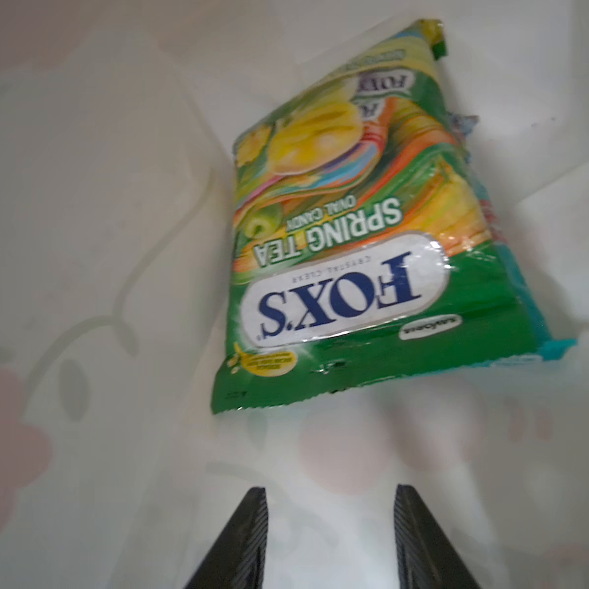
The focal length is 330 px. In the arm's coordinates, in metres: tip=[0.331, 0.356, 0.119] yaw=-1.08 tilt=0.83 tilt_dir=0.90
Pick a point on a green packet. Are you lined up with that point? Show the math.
Green packet: at (377, 287)
Where the gripper would land if lowered vertically: (366, 480)
Offset right in the picture ≈ 0.010 m
Offset up in the picture ≈ 0.072 m
Picture right, in the arm's axes = (cos(yaw), sin(yaw)) = (cos(-1.08), sin(-1.08)) = (0.471, -0.882)
Picture up, in the arm's axes = (-sin(yaw), cos(yaw)) = (0.882, 0.471)
Move = offset right · picture right + offset up · picture up = 0.010 · (0.471, -0.882) + 0.072 · (0.882, 0.471) = (0.068, 0.025) m
New position = tip + move = (0.331, 0.356) + (0.068, 0.025) = (0.399, 0.381) m
Distance to move = √(0.068² + 0.025²) = 0.072 m
Lined up (within 0.02 m)? 0.072 ≥ 0.02, so no
